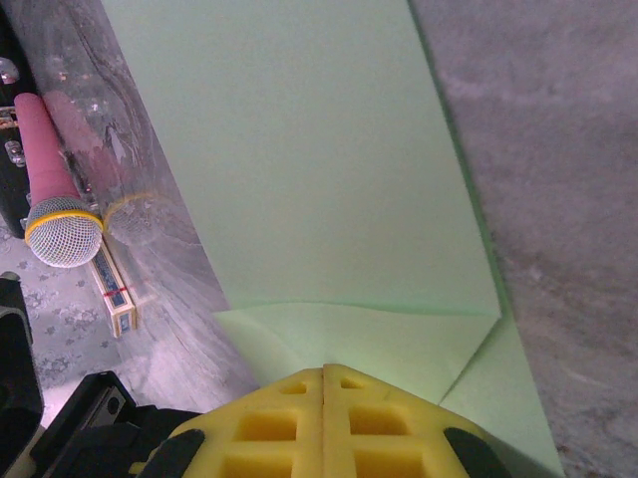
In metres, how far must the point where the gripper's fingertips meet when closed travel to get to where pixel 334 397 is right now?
0.02

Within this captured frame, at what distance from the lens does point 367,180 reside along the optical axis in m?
0.07

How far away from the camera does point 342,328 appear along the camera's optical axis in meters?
0.09

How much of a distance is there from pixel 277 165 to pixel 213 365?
0.13m

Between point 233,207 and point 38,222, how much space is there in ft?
0.82

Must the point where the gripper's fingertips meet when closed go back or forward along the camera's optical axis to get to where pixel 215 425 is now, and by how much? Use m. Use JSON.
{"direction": "back", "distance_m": 0.028}

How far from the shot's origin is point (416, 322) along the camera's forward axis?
0.07 metres

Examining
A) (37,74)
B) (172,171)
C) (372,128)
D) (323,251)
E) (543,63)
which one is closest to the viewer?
(543,63)

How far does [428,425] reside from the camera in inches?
2.54

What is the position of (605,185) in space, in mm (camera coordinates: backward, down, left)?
(-39, -5, -29)

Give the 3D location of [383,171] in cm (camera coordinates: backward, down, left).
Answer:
(-6.2, -1.1, -1.0)

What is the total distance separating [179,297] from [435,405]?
0.498 ft

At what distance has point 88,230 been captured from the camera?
0.985 feet

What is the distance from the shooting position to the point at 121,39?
0.447 ft

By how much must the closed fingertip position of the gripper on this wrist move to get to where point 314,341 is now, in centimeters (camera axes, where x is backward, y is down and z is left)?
(-0.6, -1.0, 0.3)

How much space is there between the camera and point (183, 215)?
0.481 feet

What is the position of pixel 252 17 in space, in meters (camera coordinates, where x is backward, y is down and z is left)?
(-0.075, -0.043, 0.013)

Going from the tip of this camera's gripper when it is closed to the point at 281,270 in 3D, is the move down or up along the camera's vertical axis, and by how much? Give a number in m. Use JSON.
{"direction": "up", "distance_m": 0.027}

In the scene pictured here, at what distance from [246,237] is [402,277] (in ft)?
0.18

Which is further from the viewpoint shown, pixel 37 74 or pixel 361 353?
pixel 37 74

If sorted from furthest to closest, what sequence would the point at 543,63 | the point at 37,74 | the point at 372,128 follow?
the point at 37,74 → the point at 372,128 → the point at 543,63

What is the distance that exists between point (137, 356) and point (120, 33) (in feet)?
1.29

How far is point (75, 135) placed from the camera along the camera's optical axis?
0.28m

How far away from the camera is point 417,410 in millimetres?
69

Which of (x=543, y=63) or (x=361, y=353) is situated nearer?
(x=543, y=63)

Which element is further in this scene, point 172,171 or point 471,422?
point 172,171
